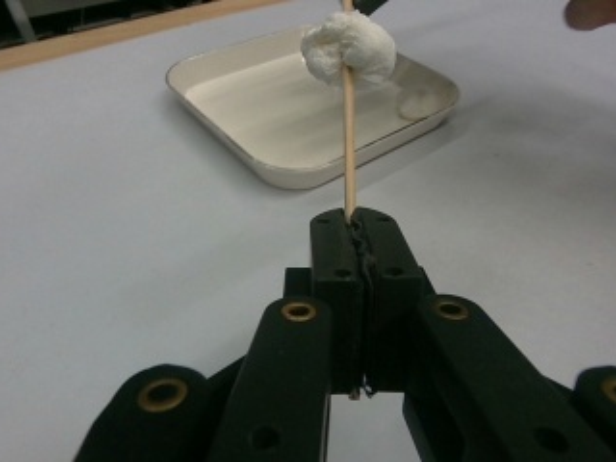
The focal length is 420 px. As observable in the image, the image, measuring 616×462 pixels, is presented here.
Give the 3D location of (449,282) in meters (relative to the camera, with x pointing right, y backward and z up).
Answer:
(0.063, -0.185, -0.023)

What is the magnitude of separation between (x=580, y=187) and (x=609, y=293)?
0.240 feet

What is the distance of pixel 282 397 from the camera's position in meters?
0.053

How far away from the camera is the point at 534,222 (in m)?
0.211

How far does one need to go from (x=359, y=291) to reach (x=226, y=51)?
0.898 ft

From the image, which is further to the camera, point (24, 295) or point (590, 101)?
point (590, 101)

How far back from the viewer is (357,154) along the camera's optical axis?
0.742 feet

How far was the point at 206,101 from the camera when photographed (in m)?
0.283

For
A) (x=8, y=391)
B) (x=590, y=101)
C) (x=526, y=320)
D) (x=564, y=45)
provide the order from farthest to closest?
1. (x=564, y=45)
2. (x=590, y=101)
3. (x=526, y=320)
4. (x=8, y=391)

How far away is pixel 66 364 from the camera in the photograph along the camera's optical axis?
6.18 inches

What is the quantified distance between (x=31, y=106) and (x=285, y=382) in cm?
31.0

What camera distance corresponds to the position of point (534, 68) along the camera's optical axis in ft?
1.069

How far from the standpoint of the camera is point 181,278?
0.185m

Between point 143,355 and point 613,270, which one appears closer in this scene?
point 143,355

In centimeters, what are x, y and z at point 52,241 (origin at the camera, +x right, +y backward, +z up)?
(-12.2, -20.0, -0.5)

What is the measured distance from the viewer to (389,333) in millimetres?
77

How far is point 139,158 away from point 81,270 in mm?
82
